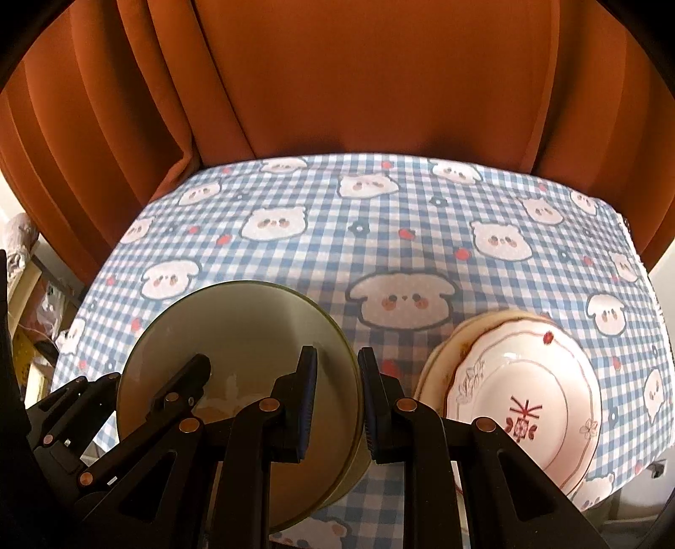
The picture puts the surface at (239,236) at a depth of 36 cm.
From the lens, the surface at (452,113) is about 36 cm away.
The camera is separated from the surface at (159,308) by 30 cm.
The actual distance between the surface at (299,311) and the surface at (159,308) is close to 28 cm.
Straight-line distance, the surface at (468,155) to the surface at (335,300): 41 cm.
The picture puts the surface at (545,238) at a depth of 32 cm.
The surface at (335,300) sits 28 cm from the camera.
